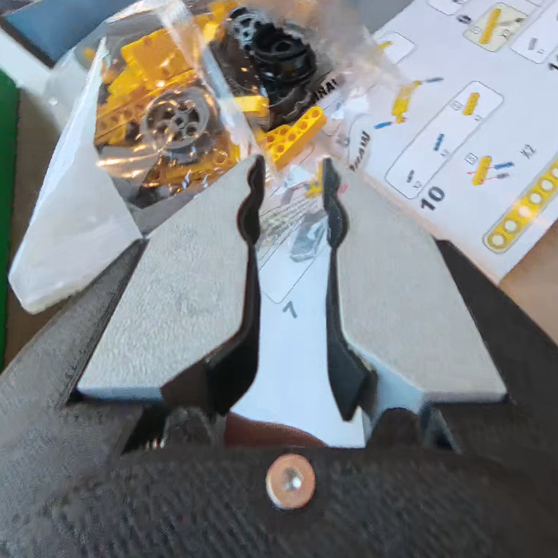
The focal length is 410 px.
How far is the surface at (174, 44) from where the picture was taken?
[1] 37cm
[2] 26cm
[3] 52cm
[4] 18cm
[4]
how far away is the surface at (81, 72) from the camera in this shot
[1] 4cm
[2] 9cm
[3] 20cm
[3]
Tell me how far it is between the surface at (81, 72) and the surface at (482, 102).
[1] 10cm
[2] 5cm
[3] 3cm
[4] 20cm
[4]
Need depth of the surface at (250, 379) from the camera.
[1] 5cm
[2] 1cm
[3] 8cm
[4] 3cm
[3]
